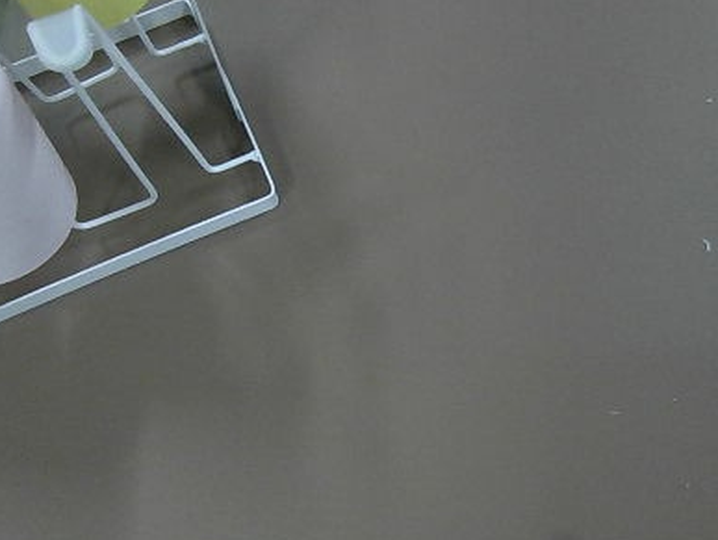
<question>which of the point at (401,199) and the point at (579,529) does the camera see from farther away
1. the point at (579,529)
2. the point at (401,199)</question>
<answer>2</answer>
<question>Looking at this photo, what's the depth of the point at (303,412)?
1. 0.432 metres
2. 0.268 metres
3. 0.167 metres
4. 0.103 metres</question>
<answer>1</answer>
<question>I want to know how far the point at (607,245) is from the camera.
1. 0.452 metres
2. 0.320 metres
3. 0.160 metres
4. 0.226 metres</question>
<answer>1</answer>
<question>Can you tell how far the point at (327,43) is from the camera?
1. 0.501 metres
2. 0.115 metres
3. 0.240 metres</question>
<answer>1</answer>
